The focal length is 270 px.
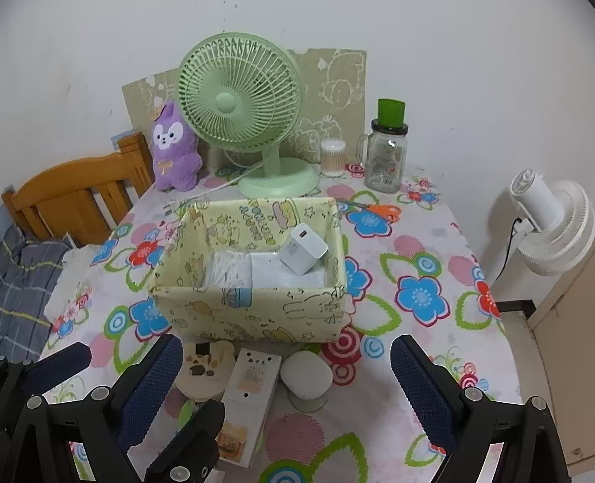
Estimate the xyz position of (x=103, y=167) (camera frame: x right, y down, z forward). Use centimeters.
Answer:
(-56.4, -23.2, 61.3)

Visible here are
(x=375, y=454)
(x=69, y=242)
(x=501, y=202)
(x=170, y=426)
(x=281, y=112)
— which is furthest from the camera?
(x=69, y=242)

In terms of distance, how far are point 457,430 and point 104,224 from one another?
105.9cm

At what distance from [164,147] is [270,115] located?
30.3cm

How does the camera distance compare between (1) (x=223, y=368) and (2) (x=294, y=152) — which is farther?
(2) (x=294, y=152)

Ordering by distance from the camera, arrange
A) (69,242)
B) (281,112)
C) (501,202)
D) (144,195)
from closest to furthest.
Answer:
(281,112) → (144,195) → (501,202) → (69,242)

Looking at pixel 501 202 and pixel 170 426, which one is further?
pixel 501 202

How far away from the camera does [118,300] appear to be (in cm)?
34.4

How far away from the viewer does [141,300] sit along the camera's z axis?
0.345m

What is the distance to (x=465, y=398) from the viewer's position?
0.060m

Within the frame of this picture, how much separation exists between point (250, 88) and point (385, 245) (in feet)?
1.025

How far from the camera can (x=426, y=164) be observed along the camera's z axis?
61.9cm

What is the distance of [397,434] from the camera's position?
20.0 cm

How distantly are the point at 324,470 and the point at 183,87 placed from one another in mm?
549

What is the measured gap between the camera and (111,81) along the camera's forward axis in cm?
47.9

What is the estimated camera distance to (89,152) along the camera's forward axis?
0.613 metres

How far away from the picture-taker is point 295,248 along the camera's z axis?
327 mm

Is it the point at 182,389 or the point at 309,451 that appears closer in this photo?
the point at 309,451

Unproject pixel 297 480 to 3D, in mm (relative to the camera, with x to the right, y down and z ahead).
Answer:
(3, 220, 173)

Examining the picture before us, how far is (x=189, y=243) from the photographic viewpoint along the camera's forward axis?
1.064 ft

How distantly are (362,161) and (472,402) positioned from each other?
2.086 feet

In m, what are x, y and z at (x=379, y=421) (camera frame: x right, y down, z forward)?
(0.085, 0.178, 0.213)

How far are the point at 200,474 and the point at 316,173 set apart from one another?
1.838 ft
